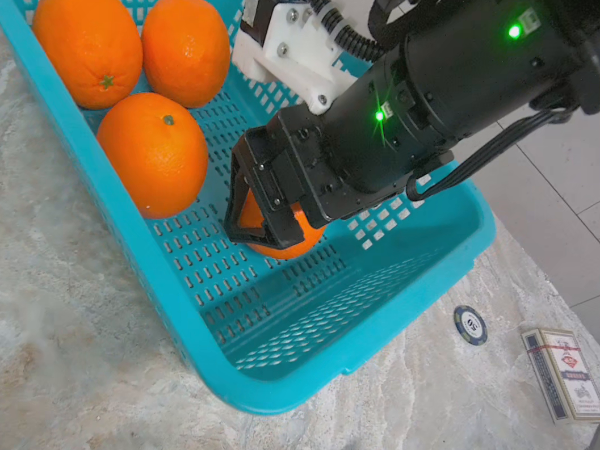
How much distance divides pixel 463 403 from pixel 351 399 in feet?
0.40

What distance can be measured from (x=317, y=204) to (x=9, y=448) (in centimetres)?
21.1

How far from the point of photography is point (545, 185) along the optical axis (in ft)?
1.83

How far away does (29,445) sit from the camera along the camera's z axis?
0.17 metres

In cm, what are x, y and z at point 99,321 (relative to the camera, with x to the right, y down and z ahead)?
(-13.0, 5.8, 22.3)

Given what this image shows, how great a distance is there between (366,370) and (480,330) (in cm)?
15.9

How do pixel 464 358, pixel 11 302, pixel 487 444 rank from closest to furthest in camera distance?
pixel 11 302, pixel 487 444, pixel 464 358

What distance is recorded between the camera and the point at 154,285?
149 mm

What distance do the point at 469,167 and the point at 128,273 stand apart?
21.2 centimetres

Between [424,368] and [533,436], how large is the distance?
128mm

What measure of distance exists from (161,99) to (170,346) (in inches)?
6.22

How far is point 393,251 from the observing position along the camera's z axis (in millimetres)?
341

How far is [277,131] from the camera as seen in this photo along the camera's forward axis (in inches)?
9.32

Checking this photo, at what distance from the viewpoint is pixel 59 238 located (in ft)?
0.78

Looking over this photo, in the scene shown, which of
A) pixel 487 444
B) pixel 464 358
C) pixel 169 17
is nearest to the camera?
pixel 169 17

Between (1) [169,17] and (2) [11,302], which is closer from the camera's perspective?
(2) [11,302]

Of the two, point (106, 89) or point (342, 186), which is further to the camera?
point (106, 89)

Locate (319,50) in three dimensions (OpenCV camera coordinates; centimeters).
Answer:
(0.8, -8.8, 23.2)

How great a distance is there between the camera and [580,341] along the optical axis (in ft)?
1.62

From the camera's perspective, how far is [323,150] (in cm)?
23.8

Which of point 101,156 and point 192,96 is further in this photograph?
point 192,96

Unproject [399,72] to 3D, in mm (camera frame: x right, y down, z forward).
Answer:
(45, -67, 208)

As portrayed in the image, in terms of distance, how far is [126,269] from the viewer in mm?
251
